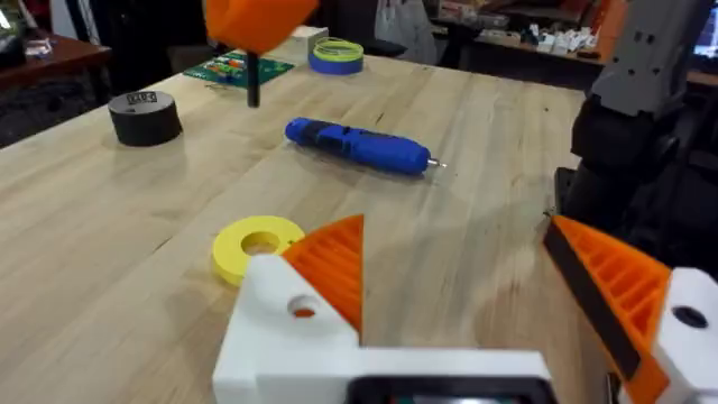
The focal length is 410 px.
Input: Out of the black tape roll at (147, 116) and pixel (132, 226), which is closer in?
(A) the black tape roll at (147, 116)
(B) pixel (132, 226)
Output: B
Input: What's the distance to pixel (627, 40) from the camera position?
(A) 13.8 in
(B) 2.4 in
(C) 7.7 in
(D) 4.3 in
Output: A
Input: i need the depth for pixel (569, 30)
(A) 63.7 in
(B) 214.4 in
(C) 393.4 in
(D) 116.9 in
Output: A
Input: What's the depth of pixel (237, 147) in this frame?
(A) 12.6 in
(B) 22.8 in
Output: B
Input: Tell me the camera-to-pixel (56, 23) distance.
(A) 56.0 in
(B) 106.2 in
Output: B
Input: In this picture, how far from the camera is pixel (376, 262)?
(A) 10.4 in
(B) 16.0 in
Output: B
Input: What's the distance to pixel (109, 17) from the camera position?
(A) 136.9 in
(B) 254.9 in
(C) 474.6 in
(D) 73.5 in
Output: D
